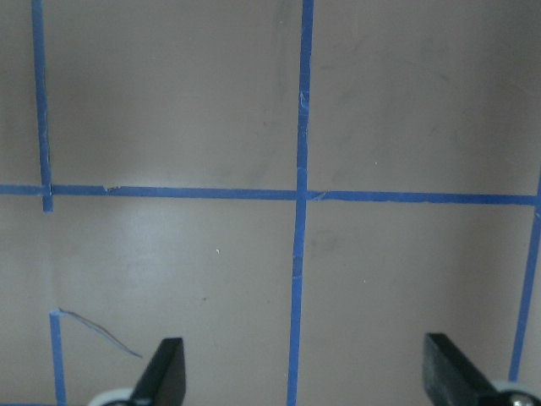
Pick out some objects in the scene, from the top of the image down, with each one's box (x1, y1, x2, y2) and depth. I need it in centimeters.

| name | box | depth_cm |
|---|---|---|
| blue tape | [31, 0, 53, 212] | 35.4 |
| blue tape | [287, 0, 314, 406] | 40.3 |
| blue tape | [52, 184, 296, 200] | 38.2 |
| blue tape | [0, 184, 45, 196] | 37.9 |
| blue tape | [308, 191, 541, 206] | 38.5 |
| blue tape | [49, 310, 67, 406] | 40.2 |

